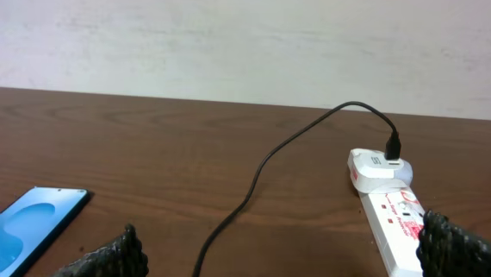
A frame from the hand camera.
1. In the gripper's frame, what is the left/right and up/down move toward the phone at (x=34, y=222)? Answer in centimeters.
The sideways and vertical offset from the gripper's axis to the phone at (x=34, y=222) is 26.0 cm to the left and 12.7 cm down.
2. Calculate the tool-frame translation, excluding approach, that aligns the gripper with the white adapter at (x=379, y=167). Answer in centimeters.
Go 12.4 cm to the right and 8.7 cm down.
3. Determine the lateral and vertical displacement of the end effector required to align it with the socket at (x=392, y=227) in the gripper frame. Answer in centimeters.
To center the socket at (x=392, y=227) on the tool axis, the gripper moves 12.6 cm to the right and 12.8 cm down.
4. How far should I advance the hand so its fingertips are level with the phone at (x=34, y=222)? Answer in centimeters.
Around 16.6 cm to go.
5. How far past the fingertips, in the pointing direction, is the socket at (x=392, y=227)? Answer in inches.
About 6.4 in.
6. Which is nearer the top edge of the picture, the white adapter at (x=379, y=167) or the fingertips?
The white adapter at (x=379, y=167) is nearer the top of the picture than the fingertips.
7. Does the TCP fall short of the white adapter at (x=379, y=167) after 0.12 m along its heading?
yes
